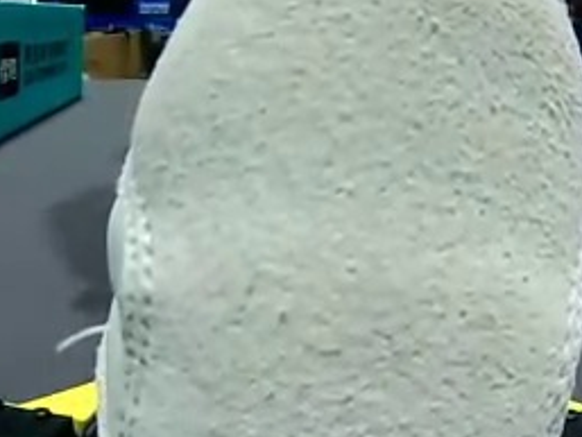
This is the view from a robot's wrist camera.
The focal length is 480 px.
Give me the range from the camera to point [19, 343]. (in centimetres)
15.9cm
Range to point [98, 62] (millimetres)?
2876mm
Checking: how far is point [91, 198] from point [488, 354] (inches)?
11.8in
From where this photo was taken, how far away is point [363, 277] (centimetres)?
5.0cm
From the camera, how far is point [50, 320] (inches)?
6.9in
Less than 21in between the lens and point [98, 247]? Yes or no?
Yes
